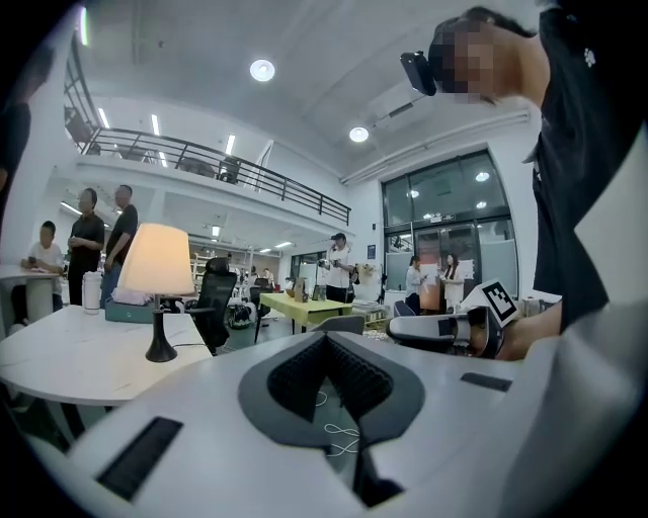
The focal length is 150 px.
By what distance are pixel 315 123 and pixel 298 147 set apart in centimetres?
94.6

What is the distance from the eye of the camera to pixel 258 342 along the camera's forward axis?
1.991m

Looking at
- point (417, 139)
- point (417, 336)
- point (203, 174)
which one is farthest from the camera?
point (417, 139)

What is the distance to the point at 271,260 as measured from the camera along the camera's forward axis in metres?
6.397

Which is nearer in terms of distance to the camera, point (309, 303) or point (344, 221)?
point (309, 303)

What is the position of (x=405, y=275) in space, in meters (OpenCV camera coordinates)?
(2.342, 0.494, 4.079)

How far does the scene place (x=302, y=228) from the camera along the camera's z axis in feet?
13.834

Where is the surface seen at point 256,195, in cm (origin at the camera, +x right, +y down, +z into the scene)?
(-148.4, -139.5, 310.8)

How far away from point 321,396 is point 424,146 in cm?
560.7

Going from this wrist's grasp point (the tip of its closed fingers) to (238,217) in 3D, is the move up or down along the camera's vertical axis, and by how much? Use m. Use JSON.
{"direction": "up", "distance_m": 1.117}

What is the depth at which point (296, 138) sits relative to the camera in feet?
13.167

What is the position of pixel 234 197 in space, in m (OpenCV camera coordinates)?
(-1.883, -1.286, 2.854)

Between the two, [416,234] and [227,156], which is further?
[416,234]

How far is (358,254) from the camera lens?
5.084m

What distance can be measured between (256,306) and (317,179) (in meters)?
4.215

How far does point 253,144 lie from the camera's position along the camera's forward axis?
439.6 cm

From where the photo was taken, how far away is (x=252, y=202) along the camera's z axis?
3.122m

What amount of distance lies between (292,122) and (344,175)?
2.658 metres

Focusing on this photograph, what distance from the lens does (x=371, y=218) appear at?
4907mm

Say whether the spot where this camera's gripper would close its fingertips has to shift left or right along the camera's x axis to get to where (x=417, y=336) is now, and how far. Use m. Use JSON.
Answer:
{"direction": "right", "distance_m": 0.101}

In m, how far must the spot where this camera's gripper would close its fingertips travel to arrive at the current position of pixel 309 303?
1.618

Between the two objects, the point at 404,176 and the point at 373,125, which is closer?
the point at 373,125

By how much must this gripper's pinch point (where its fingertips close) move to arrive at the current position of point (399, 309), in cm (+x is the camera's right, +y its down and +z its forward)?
(71.8, 43.3, 123.6)

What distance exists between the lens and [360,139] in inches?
142.20

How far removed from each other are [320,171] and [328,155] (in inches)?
28.61

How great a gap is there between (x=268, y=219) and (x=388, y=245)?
3.602 metres

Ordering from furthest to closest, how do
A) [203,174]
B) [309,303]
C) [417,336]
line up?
[203,174] → [309,303] → [417,336]
